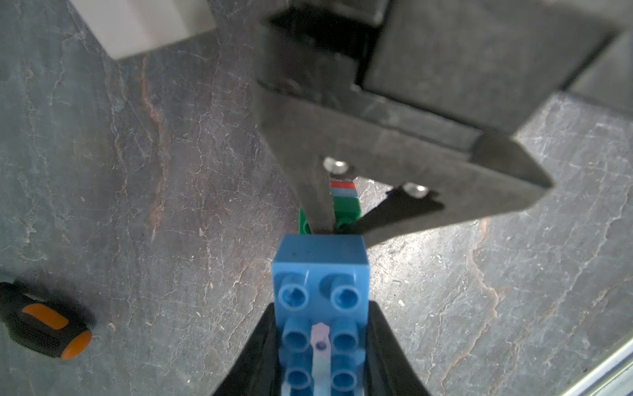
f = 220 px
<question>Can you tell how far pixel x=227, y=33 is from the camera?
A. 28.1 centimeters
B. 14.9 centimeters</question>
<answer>B.</answer>
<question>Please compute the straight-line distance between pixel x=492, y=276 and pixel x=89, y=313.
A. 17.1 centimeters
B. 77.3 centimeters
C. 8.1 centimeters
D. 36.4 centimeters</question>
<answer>D.</answer>
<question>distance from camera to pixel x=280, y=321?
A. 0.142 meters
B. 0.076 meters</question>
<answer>B.</answer>
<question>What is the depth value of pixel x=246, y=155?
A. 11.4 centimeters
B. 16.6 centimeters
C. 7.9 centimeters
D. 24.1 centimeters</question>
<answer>B.</answer>
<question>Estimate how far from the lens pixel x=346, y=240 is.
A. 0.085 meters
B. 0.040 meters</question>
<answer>A.</answer>
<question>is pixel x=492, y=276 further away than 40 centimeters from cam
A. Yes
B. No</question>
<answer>B.</answer>
